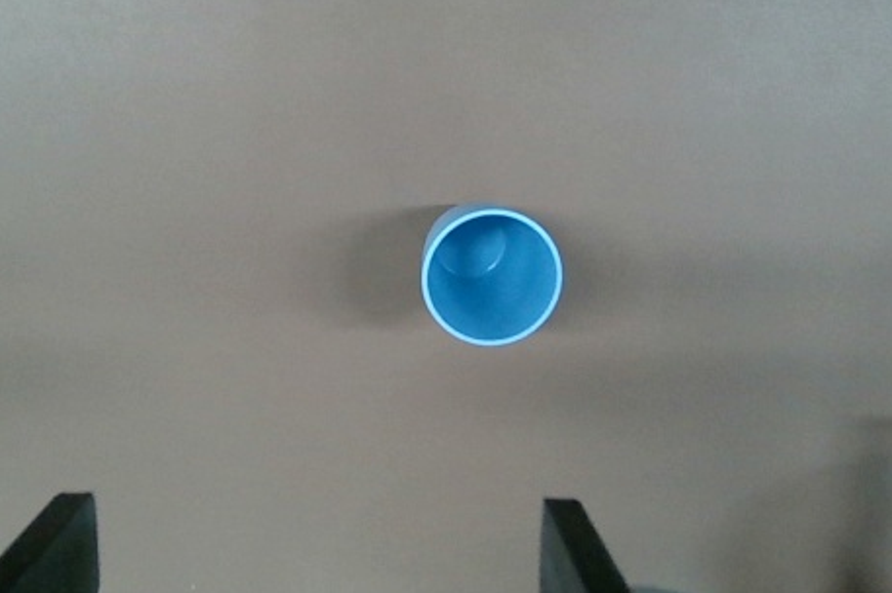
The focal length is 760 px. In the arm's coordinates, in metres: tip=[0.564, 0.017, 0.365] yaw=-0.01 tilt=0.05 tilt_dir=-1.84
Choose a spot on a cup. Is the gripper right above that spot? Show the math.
Cup: at (490, 262)
Spot straight below the gripper: (361, 241)
Error right in the picture ≈ 0.088 m
Error up in the picture ≈ -0.014 m
Picture right, in the arm's axes = (cos(yaw), sin(yaw)) = (cos(-0.01), sin(-0.01)) = (1.000, -0.010)
Picture up, in the arm's axes = (-sin(yaw), cos(yaw)) = (0.010, 1.000)
Move = error right · picture right + error up · picture up = 0.088 · (1.000, -0.010) + (-0.014) · (0.010, 1.000) = (0.088, -0.015) m
New position = tip + move = (0.564, 0.017) + (0.088, -0.015) = (0.652, 0.002) m
Distance to move = √(0.088² + (-0.015)²) = 0.089 m
Lined up (within 0.02 m)? 0.089 ≥ 0.02, so no
